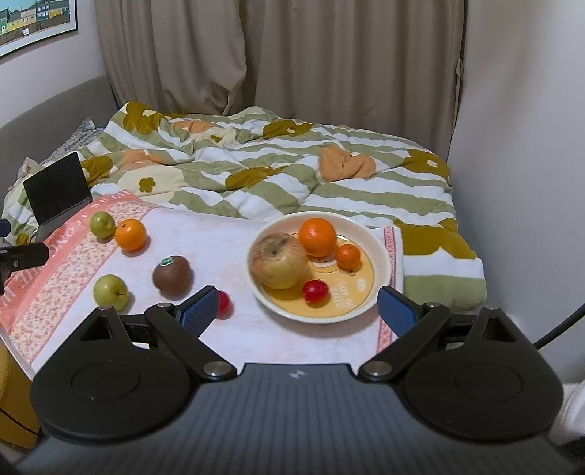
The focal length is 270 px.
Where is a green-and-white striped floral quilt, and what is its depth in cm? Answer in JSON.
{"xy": [251, 164], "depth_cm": 100.8}
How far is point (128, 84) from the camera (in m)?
1.390
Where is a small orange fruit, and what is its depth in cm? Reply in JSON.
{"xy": [317, 236], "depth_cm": 38.7}
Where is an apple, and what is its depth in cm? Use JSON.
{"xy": [110, 291], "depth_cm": 30.1}
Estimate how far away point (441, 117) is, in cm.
118.2
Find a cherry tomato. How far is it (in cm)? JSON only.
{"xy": [315, 291], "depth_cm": 33.4}
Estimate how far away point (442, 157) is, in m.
1.262
